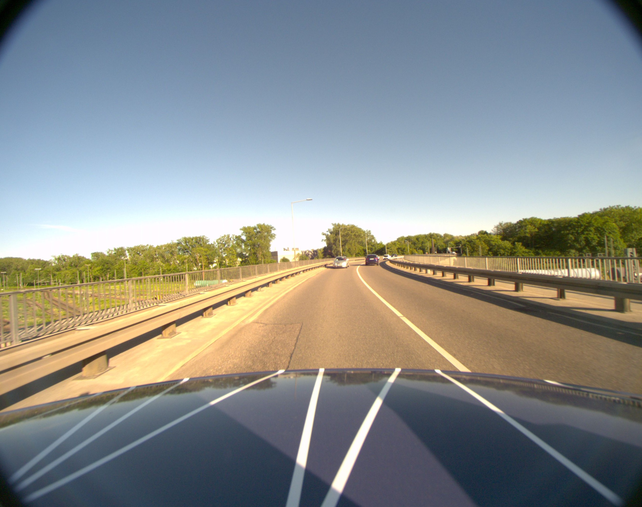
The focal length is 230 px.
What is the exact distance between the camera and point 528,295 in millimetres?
7239

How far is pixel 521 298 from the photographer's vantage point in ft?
23.0

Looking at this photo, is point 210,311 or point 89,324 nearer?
point 210,311

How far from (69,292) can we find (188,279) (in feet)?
13.7

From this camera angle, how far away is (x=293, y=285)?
40.4ft

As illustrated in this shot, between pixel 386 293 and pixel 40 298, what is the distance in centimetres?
956

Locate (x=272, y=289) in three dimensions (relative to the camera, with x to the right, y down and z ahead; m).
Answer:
(-2.35, 1.60, 10.74)

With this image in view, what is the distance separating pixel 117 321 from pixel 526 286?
1187cm

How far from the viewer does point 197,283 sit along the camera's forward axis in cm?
960

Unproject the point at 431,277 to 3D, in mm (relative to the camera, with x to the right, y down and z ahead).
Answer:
(6694, 1304, 13810)

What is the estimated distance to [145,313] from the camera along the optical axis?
7.16 m

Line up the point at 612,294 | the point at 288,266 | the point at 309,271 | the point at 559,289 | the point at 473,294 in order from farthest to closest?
the point at 288,266, the point at 309,271, the point at 473,294, the point at 559,289, the point at 612,294

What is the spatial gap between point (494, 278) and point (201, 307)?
9.54 metres

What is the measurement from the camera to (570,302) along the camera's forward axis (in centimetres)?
611

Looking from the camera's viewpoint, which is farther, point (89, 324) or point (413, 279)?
point (413, 279)

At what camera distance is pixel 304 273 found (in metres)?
19.9

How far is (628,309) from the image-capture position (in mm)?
5355

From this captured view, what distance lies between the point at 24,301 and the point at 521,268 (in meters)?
16.2

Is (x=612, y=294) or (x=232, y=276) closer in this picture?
(x=612, y=294)

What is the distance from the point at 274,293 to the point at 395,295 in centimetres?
498

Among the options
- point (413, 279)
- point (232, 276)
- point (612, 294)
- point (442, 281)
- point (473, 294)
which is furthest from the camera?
point (413, 279)

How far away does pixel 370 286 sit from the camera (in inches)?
451

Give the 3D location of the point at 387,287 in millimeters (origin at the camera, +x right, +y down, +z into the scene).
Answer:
(3187, 1515, 10929)
